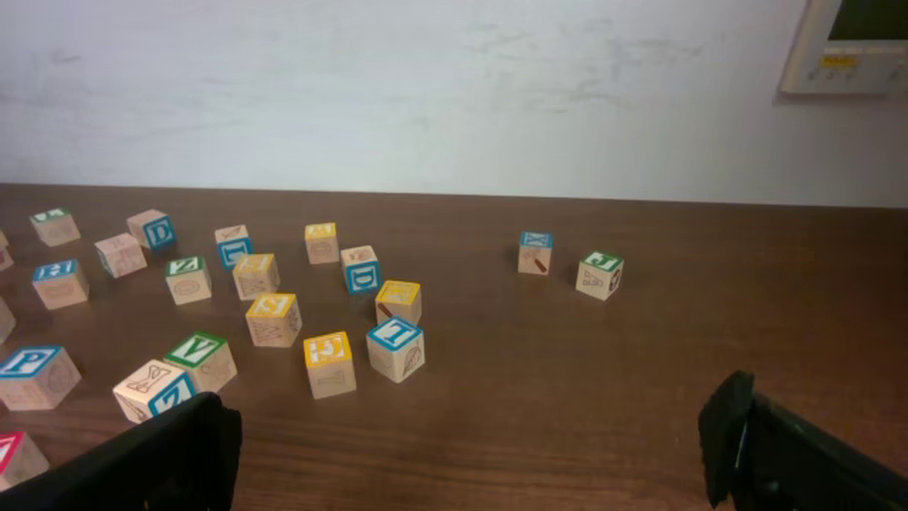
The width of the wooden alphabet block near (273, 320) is 41 millimetres.
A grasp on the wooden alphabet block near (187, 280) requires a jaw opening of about 35 millimetres.
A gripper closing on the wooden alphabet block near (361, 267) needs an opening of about 34 millimetres.
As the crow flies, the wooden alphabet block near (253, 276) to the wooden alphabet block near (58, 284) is 174 millimetres.
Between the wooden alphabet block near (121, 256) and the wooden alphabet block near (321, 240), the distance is 197 millimetres.
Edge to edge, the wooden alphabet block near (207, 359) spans 42 millimetres.
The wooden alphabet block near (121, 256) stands 31 millimetres high.
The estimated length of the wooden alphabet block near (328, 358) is 43 millimetres.
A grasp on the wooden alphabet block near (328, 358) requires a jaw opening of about 30 millimetres.
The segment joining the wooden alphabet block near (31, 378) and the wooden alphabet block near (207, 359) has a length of 109 millimetres.
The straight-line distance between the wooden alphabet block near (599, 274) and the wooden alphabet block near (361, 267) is 220 millimetres.
